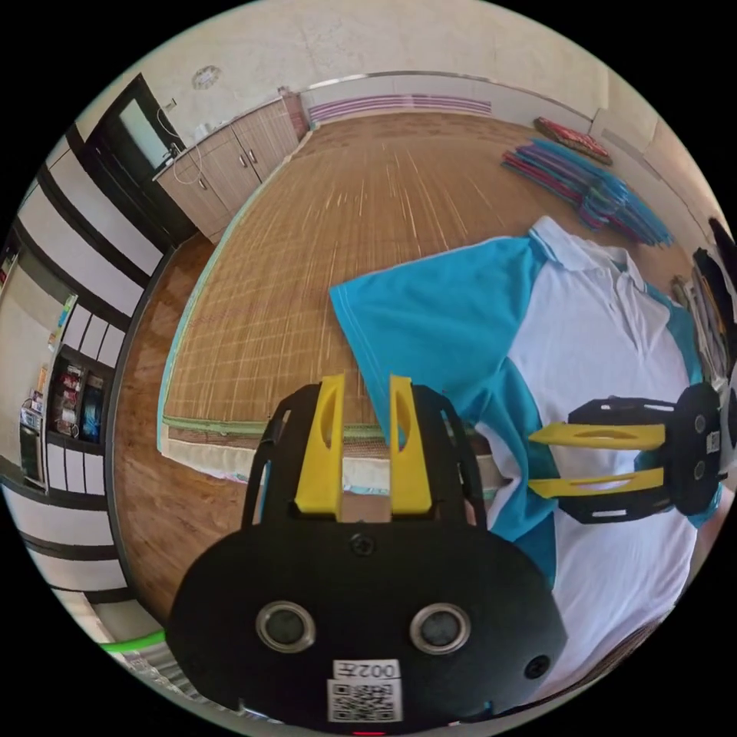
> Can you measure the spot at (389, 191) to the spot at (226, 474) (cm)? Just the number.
59.1
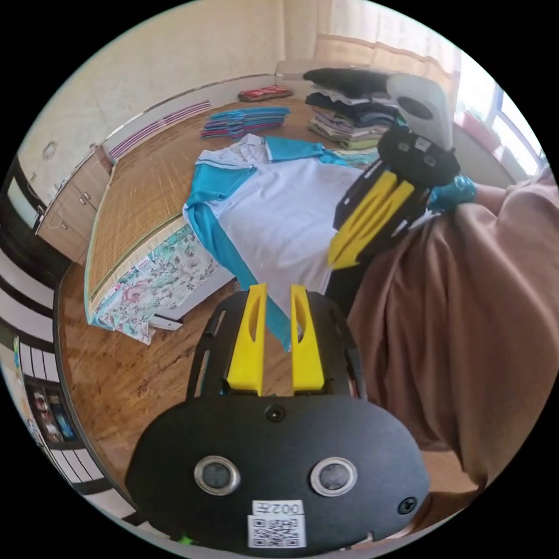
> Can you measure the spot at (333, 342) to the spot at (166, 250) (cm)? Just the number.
52.3
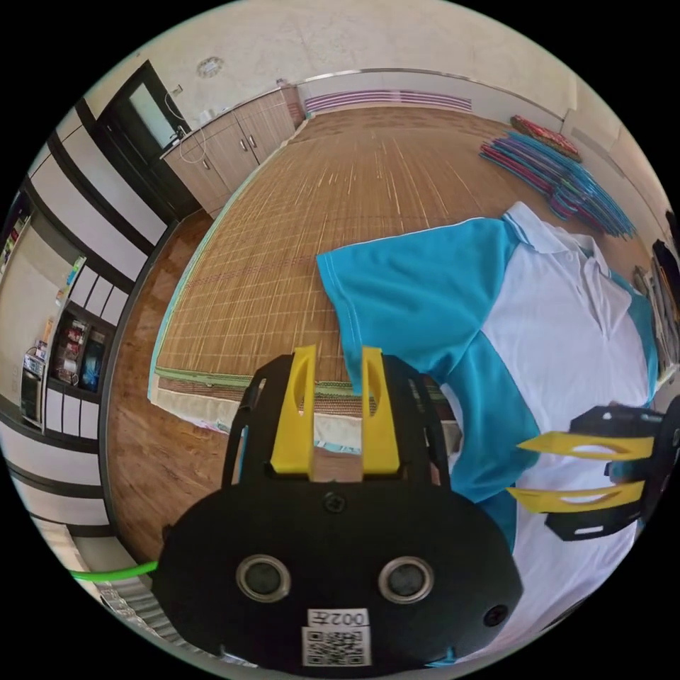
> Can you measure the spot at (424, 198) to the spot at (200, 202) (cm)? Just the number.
219.9
